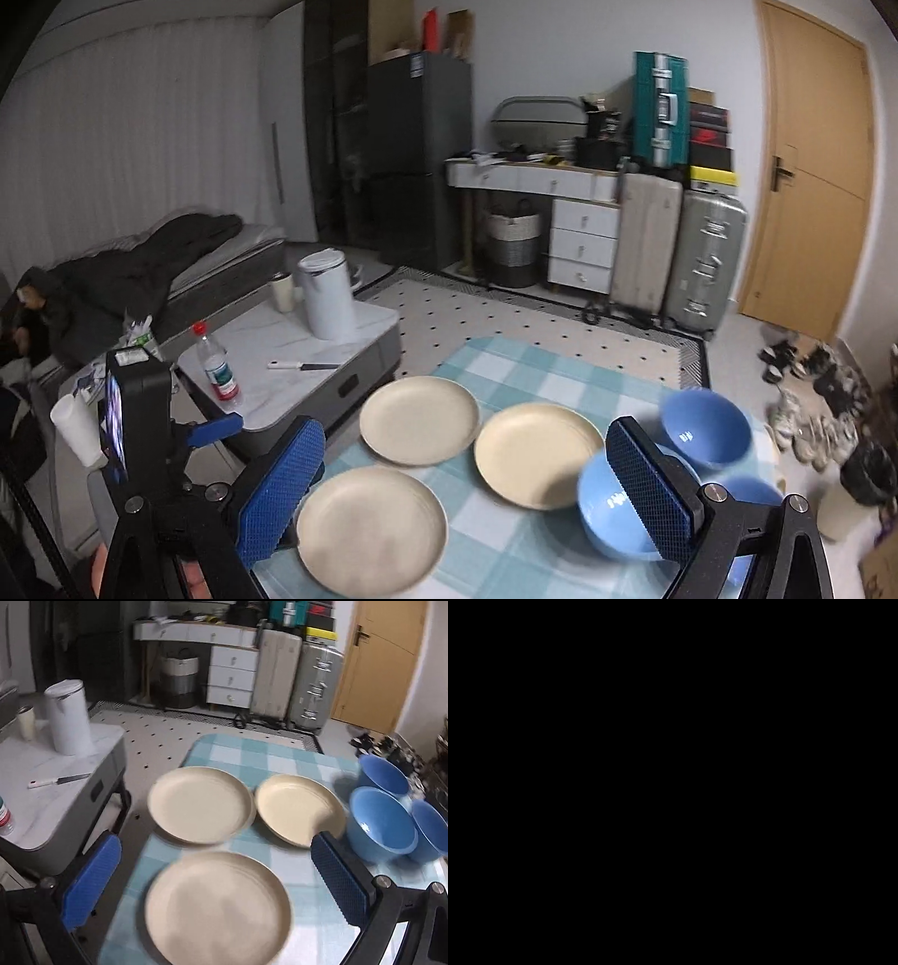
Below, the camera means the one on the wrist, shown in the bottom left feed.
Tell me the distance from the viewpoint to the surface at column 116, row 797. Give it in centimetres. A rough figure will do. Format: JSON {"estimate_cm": 96}
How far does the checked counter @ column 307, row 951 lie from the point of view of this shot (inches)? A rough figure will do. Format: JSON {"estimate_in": 9}
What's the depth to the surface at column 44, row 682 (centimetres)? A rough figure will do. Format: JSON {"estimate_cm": 178}
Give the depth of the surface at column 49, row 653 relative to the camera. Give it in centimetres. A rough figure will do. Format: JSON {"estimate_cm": 153}
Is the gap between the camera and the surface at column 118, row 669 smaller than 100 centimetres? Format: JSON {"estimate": false}
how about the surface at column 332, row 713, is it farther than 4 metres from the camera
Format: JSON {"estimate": false}
